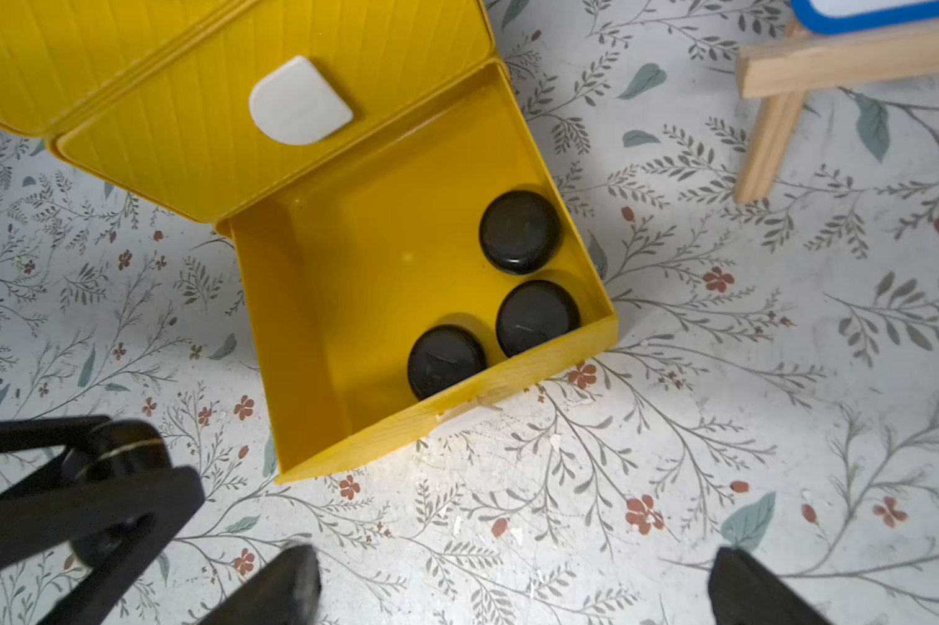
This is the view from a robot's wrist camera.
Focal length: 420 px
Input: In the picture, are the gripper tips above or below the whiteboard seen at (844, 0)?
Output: The gripper tips appear below the whiteboard seen at (844, 0) in the picture.
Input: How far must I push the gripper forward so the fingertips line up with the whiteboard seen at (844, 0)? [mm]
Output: Looks like 132mm.
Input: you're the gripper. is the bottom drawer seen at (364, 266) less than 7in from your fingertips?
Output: No
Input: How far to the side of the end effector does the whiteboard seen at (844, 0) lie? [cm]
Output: Roughly 12.2cm to the right.
